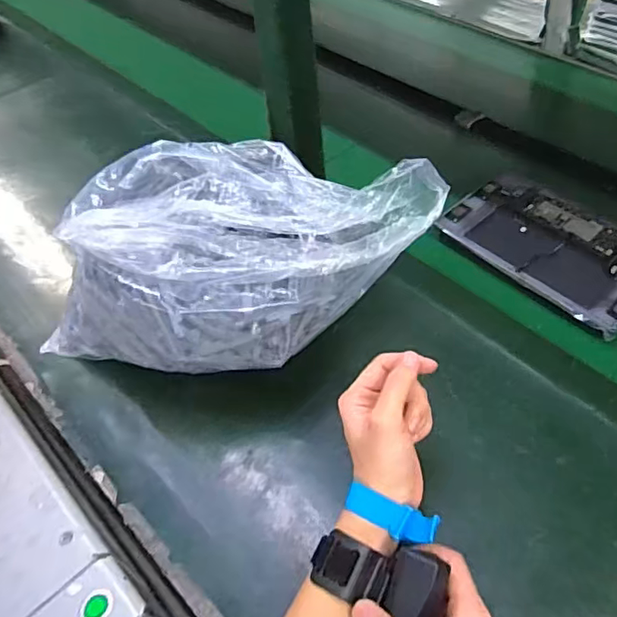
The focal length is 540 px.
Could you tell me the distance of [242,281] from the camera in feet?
1.636

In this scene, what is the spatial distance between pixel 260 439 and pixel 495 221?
375 mm

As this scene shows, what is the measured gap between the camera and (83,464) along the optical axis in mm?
551

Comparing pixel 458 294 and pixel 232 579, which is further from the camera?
pixel 458 294

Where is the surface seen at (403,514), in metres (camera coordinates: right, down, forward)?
(0.073, 0.148, 0.407)

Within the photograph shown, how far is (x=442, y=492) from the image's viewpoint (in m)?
0.494

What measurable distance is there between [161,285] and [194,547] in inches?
8.59

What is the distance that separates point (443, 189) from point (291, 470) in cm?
30.3

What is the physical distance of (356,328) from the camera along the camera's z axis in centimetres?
60.7

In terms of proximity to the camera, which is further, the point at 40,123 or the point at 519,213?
the point at 40,123

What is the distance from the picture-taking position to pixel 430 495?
49.6 cm

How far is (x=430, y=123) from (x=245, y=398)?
2.139 ft

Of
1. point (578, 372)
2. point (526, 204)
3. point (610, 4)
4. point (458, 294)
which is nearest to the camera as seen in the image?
point (578, 372)

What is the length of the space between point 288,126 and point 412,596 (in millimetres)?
478

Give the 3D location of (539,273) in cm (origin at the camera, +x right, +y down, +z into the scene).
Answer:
(27.1, -4.1, 59.2)

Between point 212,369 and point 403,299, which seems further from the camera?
point 403,299

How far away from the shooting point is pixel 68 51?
110.9 cm

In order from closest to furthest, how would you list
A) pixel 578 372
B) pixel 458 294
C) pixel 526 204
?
1. pixel 578 372
2. pixel 458 294
3. pixel 526 204

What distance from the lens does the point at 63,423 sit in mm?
582

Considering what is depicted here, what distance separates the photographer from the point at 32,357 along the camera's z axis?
63.4 cm

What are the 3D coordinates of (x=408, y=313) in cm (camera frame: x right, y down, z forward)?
(11.7, 0.3, 60.2)

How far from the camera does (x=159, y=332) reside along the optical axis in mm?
506

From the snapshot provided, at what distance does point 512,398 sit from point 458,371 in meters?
0.061
